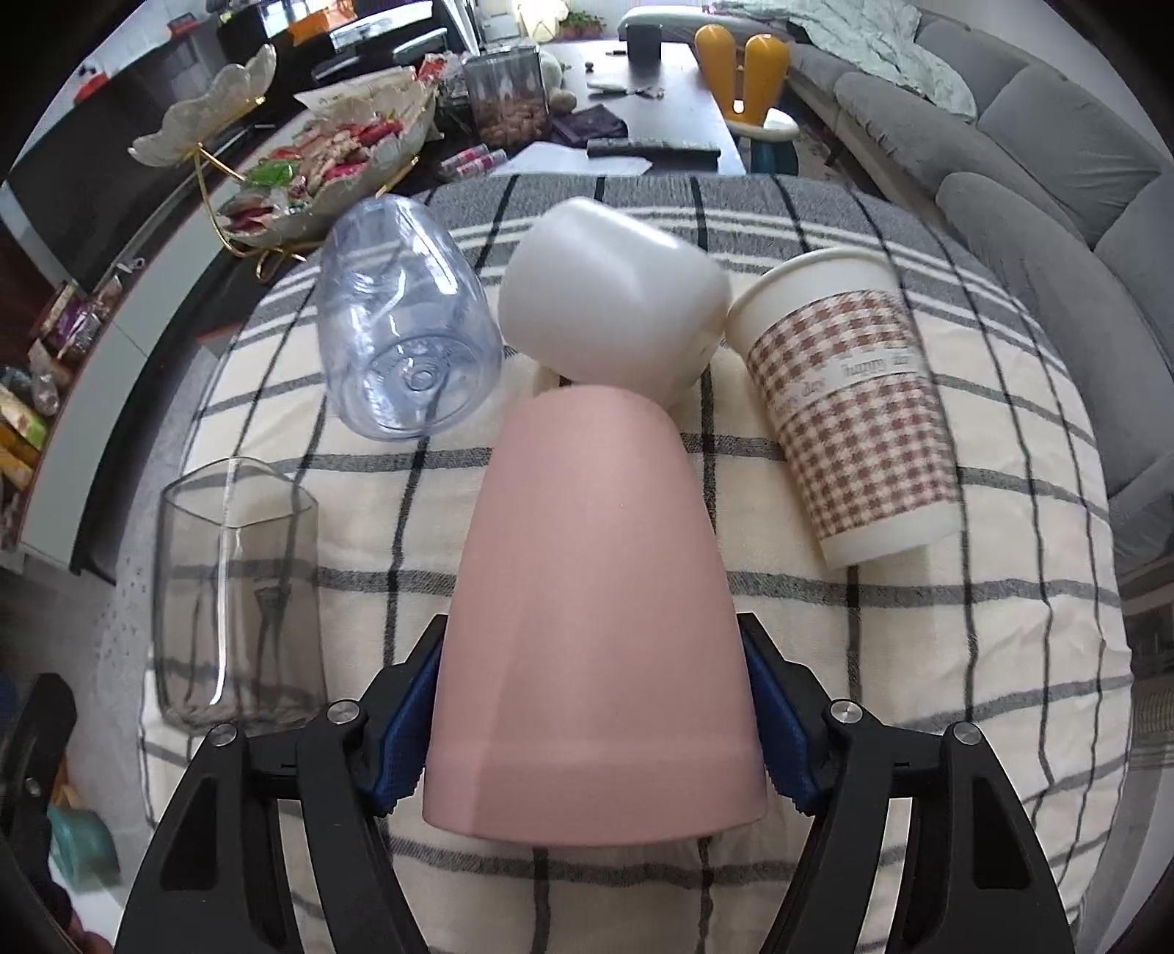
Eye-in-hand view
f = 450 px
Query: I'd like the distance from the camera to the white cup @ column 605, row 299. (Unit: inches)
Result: Roughly 4.9 inches from the viewpoint.
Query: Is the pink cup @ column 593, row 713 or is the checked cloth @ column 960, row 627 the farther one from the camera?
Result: The checked cloth is further away.
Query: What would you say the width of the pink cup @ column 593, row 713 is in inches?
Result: Looks like 2.4 inches.
